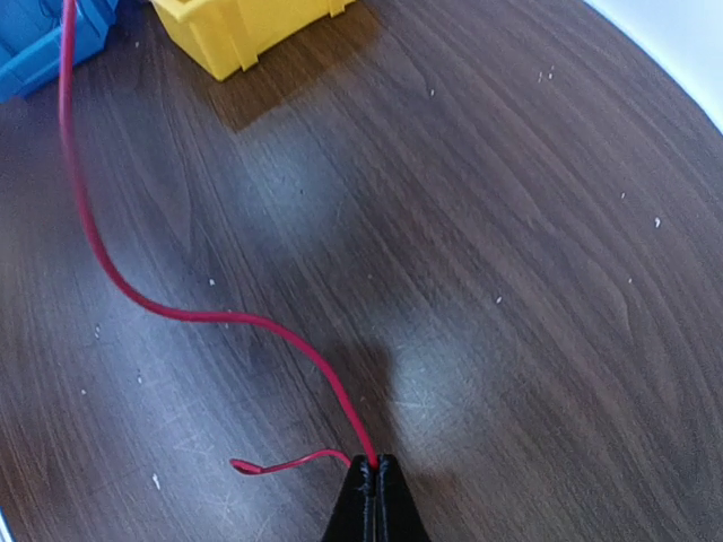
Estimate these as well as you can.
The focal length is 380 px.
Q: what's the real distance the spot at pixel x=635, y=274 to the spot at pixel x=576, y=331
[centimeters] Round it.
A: 6 centimeters
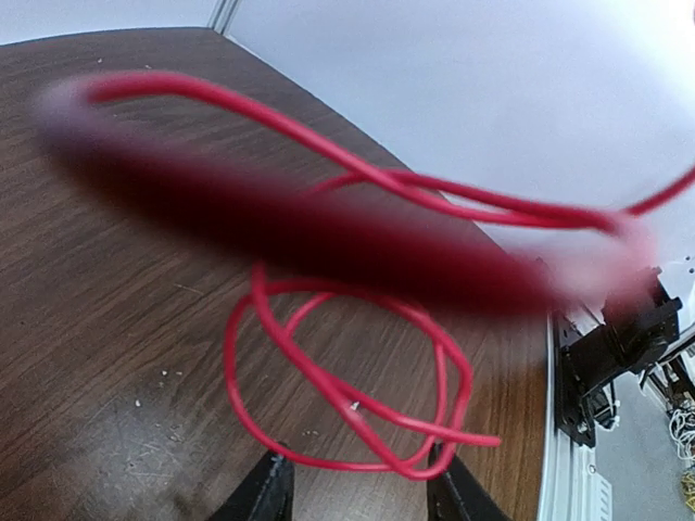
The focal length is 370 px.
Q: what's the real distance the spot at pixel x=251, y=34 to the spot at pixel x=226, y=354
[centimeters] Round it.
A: 60 centimeters
